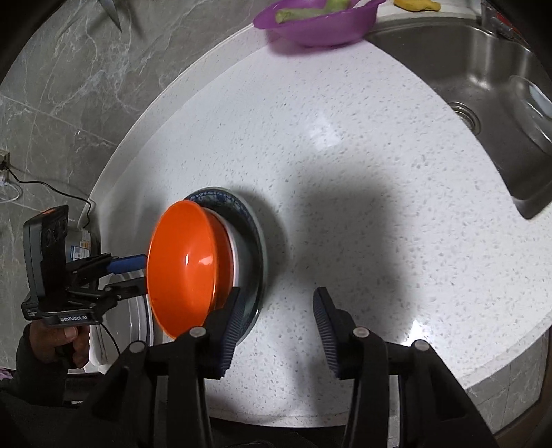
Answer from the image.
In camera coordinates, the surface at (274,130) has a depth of 23 centimeters.
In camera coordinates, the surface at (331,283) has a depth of 17 centimeters.
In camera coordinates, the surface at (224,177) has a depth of 25 centimeters.
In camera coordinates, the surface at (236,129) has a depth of 26 centimeters.
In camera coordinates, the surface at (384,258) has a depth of 15 centimeters.
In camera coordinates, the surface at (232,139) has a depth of 26 centimeters.
